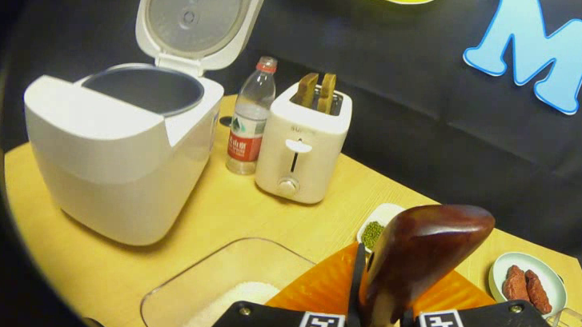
Prompt: Give me the range from the camera to the spot at column 416, row 253.
Response: 55 mm

Prompt: The point at column 566, row 271 is how far from the camera?
Response: 274 mm

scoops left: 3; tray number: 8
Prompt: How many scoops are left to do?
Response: There are 3 scoops left.

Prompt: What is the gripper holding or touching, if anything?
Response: A glossy dark brown object

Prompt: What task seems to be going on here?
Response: The gripper seems to be handling a glossy brown object at a table set up with food and kitchen appliances.

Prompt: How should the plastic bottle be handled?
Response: Grip it gently around the body and keep it upright so that it doesn't get crushed or tip over.

